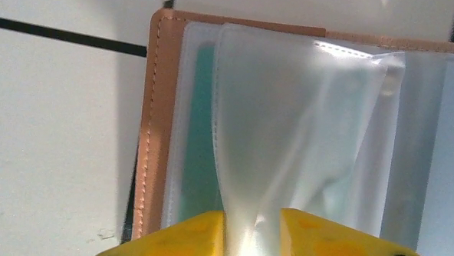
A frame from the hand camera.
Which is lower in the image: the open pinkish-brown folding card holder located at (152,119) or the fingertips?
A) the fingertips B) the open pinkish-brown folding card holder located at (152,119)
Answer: A)
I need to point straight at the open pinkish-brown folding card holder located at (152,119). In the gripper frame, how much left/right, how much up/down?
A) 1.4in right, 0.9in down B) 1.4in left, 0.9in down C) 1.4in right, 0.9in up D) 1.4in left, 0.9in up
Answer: D)
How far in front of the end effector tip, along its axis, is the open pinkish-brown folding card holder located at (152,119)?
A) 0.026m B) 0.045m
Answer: A)
